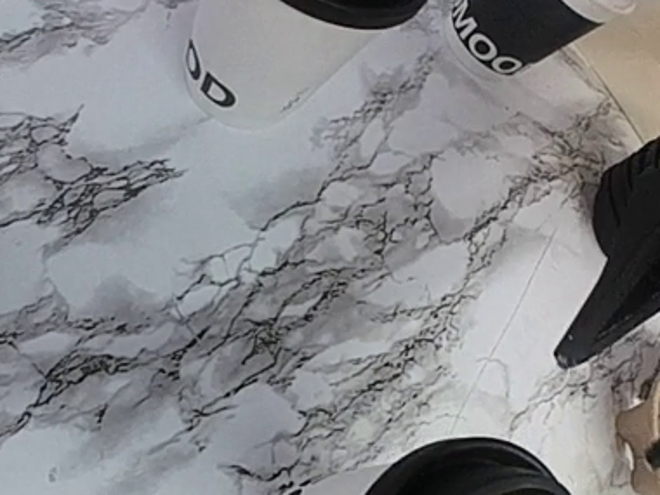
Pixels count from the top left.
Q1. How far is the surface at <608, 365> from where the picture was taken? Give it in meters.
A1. 0.353m

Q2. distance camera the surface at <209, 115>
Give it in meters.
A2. 0.281m

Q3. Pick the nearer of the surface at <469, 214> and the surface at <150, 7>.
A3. The surface at <150, 7>

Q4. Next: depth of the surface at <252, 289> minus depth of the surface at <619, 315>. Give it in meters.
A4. 0.066m

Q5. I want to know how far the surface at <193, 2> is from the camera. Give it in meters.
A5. 0.299m

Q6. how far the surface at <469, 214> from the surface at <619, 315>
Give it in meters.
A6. 0.149m

